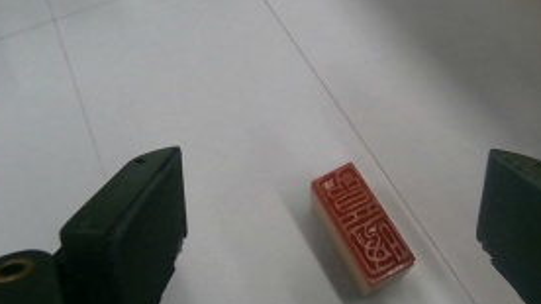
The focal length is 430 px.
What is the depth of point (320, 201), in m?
0.129
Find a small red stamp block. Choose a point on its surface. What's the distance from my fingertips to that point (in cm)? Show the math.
Where the fingertips would meet: at (327, 179), depth ≈ 11.2 cm
Small red stamp block: at (375, 253), depth ≈ 12.0 cm
Ahead = object depth − fingertip depth = 12.0 − 11.2 = 0.8 cm
Right of the fingertips ≈ 1.4 cm
Down from the fingertips ≈ 2.1 cm
Straight-line distance = √(ahead² + right² + down²) = √(0.8² + 1.4² + 2.1²) = 2.6 cm
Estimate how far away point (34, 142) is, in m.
0.167
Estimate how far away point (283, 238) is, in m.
0.147
